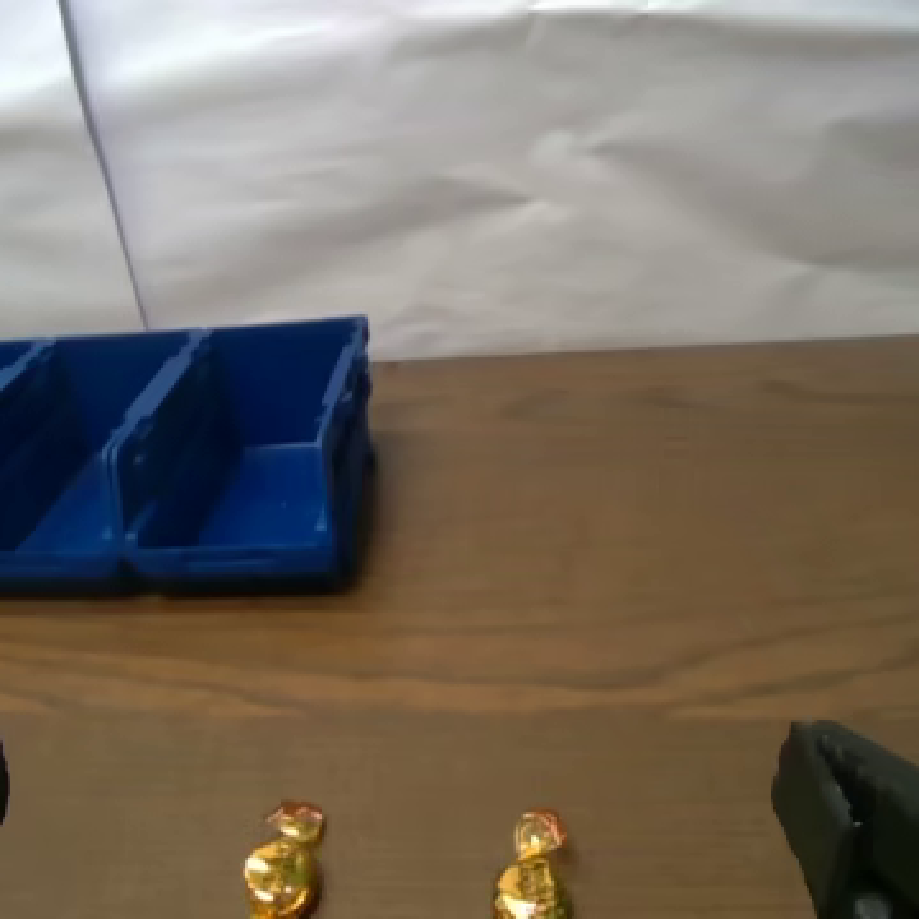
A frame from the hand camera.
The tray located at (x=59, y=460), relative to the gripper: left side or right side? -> left
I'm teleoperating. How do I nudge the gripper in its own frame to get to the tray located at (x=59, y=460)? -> left: 0.207 metres / down: 0.157 metres / forward: 0.360 metres
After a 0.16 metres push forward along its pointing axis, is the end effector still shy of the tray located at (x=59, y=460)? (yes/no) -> yes
